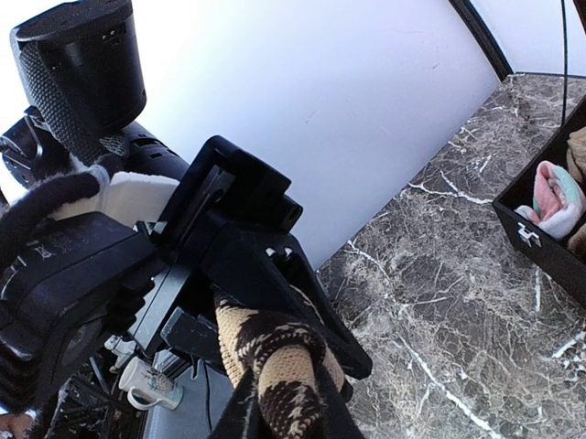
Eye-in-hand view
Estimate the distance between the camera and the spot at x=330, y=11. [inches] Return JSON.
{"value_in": 19.1}
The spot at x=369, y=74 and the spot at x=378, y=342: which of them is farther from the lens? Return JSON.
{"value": "spot at x=369, y=74"}
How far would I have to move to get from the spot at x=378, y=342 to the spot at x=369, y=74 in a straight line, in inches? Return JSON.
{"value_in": 18.3}
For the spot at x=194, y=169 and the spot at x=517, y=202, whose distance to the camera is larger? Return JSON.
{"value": "spot at x=517, y=202"}
